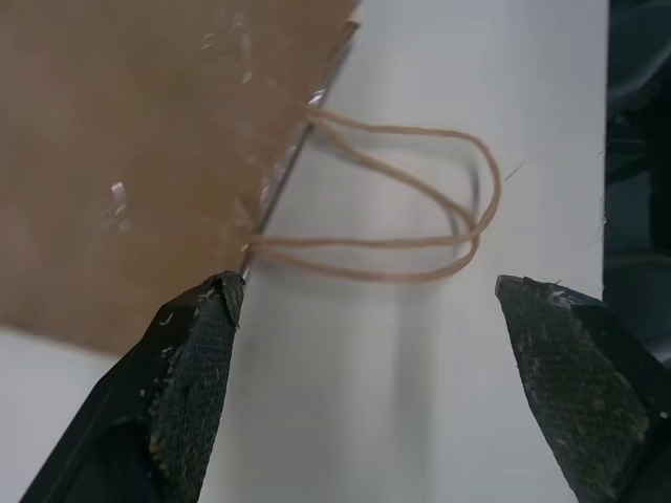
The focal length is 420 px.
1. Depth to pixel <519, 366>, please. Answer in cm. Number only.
9.4
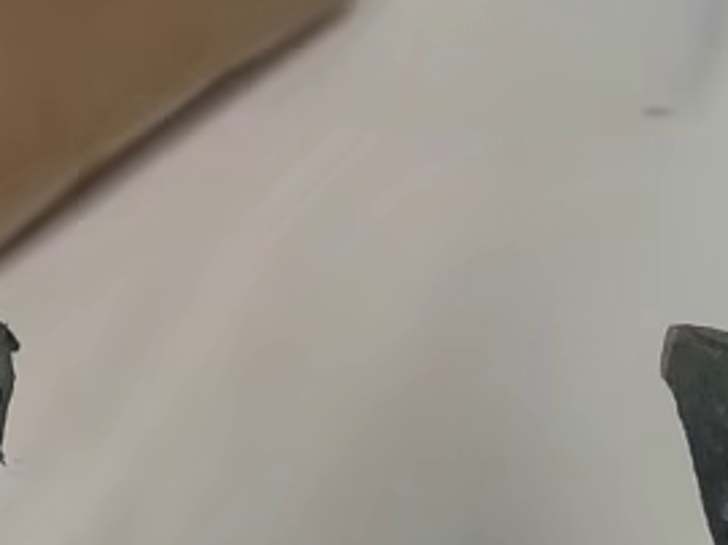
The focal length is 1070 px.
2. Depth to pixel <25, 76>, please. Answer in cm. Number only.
23.4
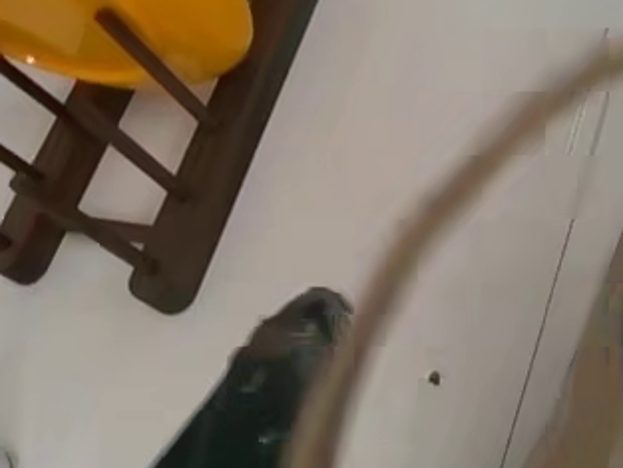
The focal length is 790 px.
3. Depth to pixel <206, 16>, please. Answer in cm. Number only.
31.6
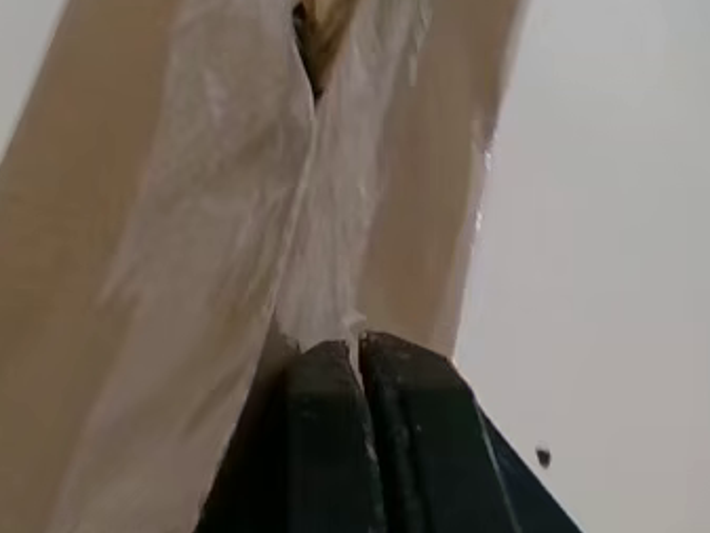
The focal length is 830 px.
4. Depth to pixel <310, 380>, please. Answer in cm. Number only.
7.3
